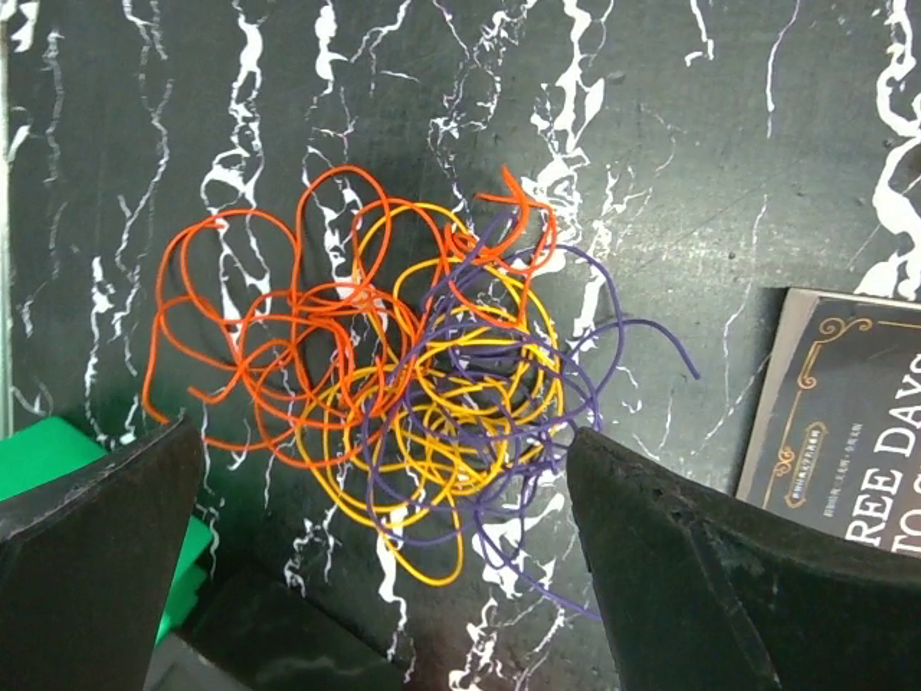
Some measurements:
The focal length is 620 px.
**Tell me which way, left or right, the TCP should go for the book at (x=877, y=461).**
right

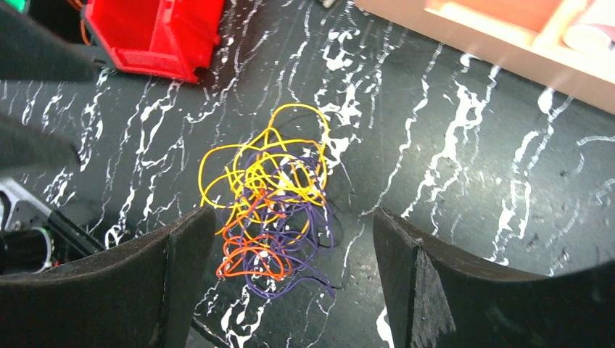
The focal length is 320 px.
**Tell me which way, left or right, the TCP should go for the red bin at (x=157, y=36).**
left

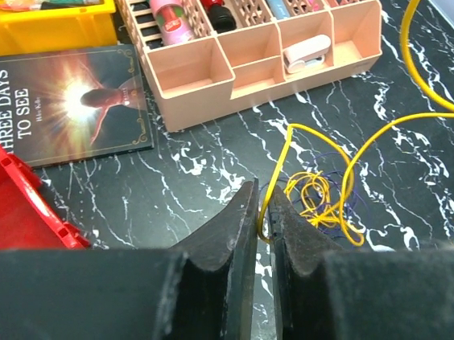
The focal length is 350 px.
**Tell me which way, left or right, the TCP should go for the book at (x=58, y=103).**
left

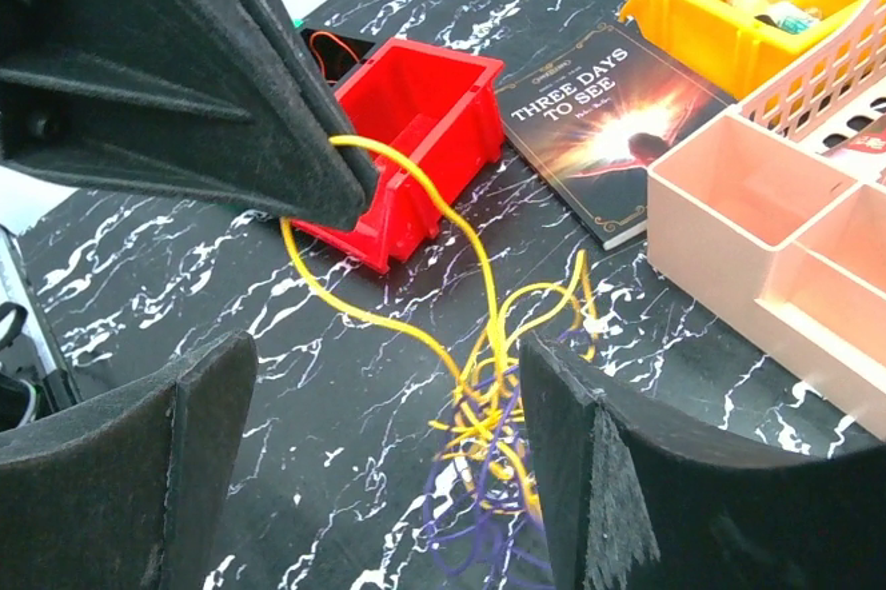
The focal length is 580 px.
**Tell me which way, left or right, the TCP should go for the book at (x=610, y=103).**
right

